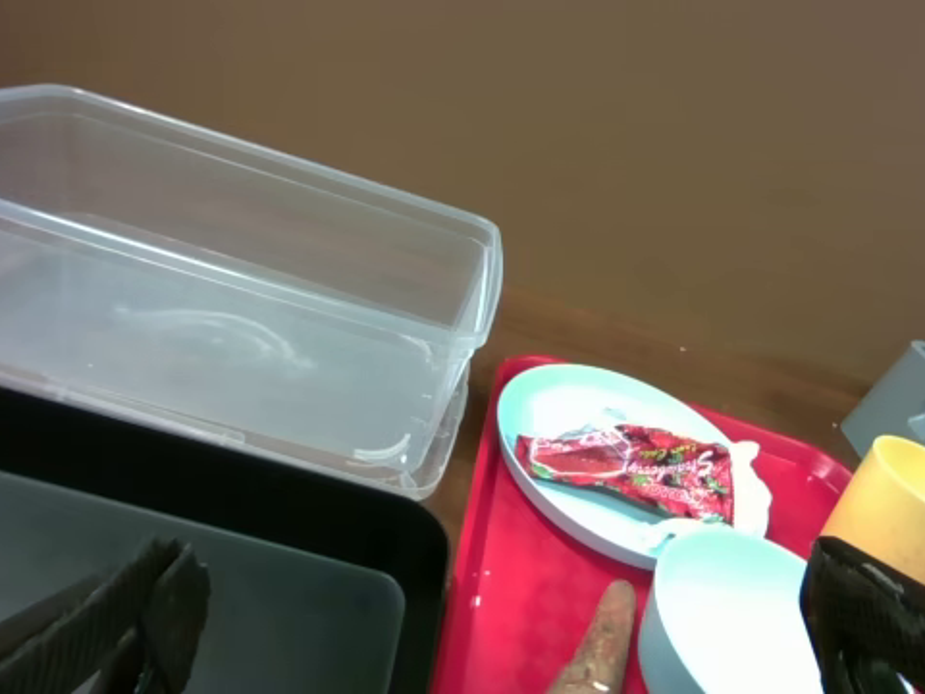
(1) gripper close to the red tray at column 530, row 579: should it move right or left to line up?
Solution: Right
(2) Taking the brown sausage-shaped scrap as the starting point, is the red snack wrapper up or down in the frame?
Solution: Up
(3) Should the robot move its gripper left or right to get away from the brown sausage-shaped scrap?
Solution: Left
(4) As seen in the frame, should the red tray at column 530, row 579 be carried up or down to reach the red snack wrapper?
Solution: Up
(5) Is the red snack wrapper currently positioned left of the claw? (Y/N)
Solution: N
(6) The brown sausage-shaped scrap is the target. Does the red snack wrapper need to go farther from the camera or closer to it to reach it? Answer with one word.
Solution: Closer
